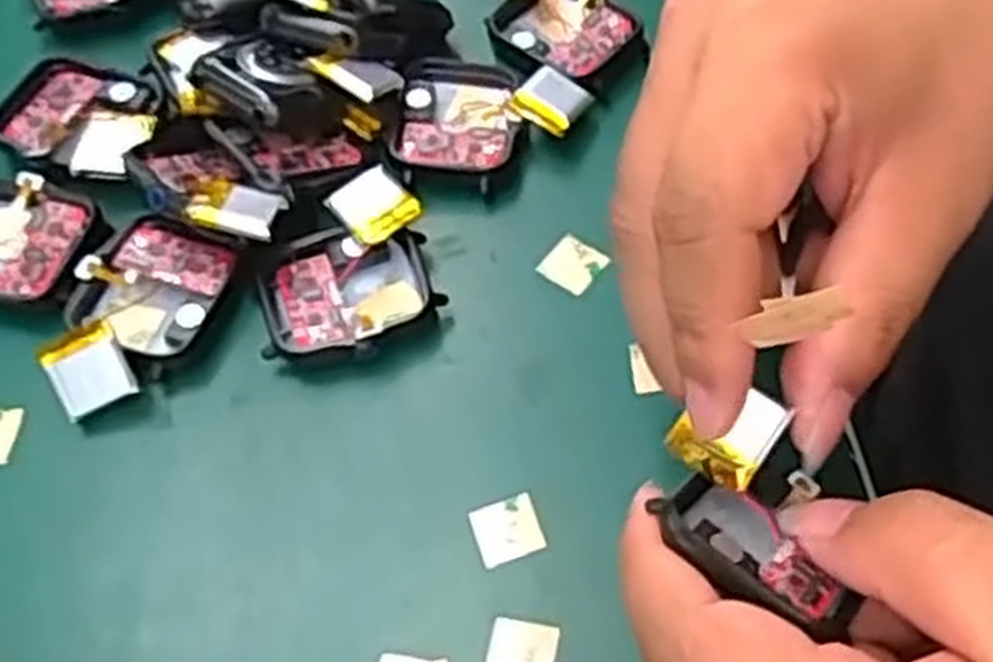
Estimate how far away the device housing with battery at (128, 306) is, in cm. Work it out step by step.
Edge pixels: (52, 389), (239, 242)
True size ≈ 6.3 cm
Apparent size = √((239 − 52)² + (389 − 242)²) = 238 px
Focal length ≈ 1140 px
Depth = focal length × true size ÷ apparent size = 1140 × 6.3 ÷ 238 = 30.2 cm
